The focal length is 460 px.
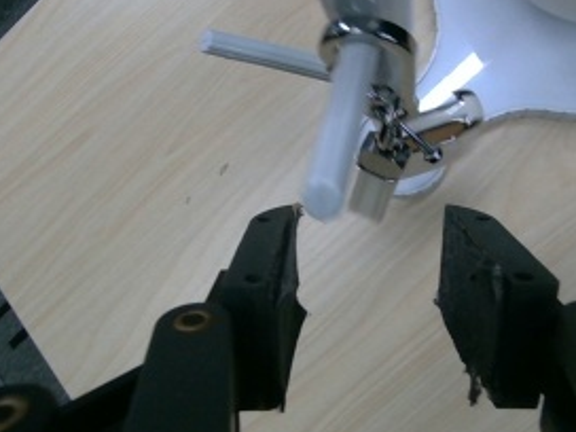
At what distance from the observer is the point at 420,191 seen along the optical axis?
0.868 ft

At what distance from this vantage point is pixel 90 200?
1.135 ft

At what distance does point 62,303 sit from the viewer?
1.136 feet

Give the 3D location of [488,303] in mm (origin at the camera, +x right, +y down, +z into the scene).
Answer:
(35, 15, 77)

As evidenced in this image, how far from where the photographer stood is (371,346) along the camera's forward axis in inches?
11.04

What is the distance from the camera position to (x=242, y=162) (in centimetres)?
31.4

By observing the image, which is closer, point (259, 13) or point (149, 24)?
point (259, 13)

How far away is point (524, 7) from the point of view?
0.25m

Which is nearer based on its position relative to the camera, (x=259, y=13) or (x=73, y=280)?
(x=259, y=13)

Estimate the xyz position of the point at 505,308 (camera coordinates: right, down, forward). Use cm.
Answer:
(3.5, 1.5, 7.2)

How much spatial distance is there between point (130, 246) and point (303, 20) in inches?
7.74

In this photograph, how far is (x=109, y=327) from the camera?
333mm

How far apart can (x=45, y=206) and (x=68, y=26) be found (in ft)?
0.45

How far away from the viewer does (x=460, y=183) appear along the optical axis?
271 millimetres

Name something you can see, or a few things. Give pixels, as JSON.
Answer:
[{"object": "chrome fitting", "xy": [437, 119]}]

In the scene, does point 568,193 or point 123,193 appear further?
point 123,193

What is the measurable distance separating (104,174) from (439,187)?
234 mm

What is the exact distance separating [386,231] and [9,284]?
0.28 m
